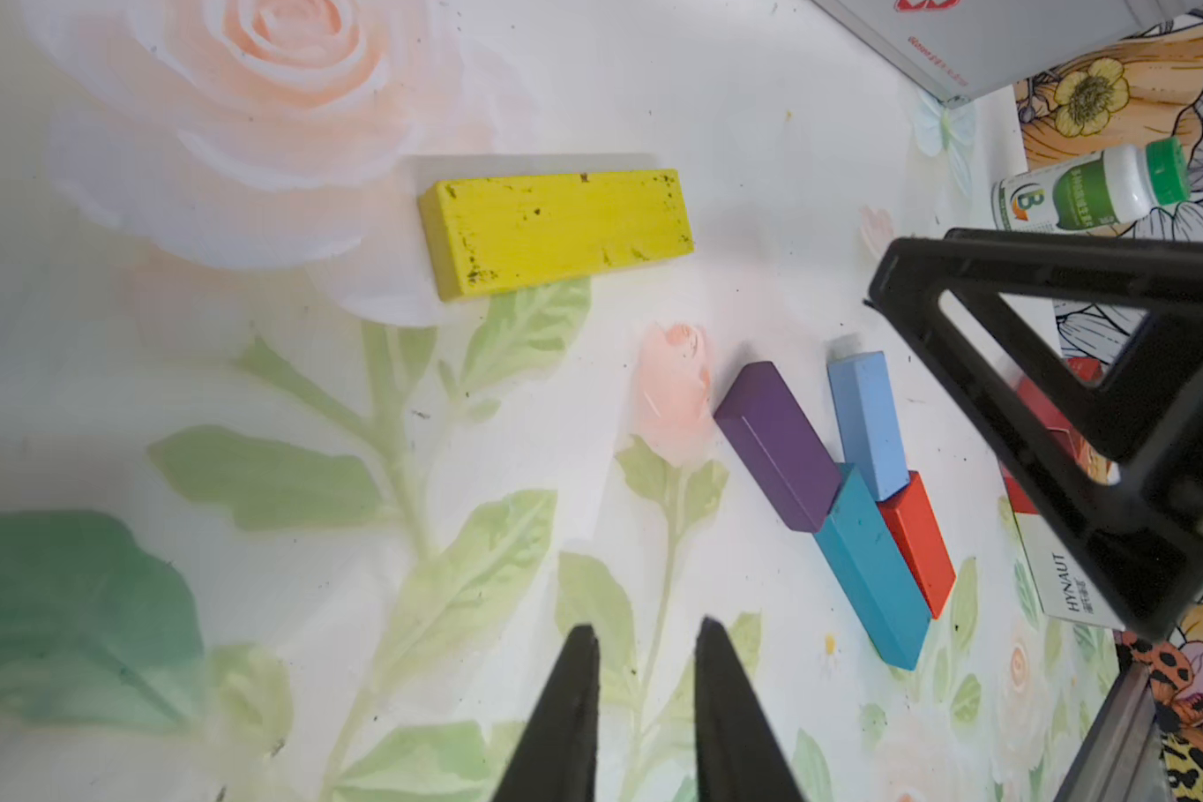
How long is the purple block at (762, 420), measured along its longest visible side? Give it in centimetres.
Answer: 6.5 cm
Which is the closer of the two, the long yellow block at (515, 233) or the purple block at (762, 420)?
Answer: the long yellow block
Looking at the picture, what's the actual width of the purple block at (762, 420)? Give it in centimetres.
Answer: 3.1 cm
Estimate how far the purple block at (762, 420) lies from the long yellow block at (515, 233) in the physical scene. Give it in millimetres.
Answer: 115 mm
